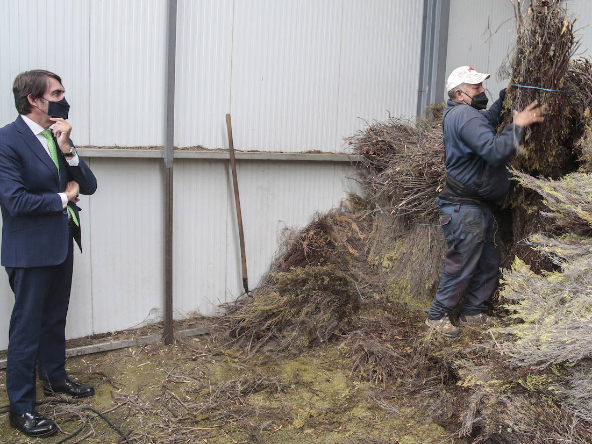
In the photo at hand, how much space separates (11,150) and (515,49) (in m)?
3.23

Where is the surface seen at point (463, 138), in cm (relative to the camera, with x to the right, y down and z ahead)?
(113, -57, 333)

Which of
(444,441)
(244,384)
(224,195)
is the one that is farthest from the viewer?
(224,195)

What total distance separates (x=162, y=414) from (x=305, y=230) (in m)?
2.20

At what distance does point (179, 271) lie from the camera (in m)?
4.40

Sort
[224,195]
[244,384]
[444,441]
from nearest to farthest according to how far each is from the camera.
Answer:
[444,441] < [244,384] < [224,195]

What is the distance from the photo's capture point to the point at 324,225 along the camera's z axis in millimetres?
4857

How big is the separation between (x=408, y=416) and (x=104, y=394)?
2038 millimetres

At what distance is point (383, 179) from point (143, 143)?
2.20 metres

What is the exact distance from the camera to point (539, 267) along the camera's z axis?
3.43 meters

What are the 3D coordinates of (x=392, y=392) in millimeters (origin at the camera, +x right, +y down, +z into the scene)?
(663, 1169, 3419)

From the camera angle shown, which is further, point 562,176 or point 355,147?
point 355,147

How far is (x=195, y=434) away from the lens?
300 cm

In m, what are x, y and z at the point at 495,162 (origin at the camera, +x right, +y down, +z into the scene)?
(1.30, -0.39, 3.19)

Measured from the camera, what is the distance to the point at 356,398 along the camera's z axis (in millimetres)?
3405

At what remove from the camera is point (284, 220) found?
16.0ft

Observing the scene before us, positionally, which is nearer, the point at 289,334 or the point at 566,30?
the point at 566,30

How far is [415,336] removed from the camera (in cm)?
377

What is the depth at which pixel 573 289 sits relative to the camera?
8.51ft

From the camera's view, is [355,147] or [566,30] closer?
[566,30]

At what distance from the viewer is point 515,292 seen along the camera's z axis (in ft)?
9.41

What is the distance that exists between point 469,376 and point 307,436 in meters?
1.02

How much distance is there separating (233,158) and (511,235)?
7.83ft
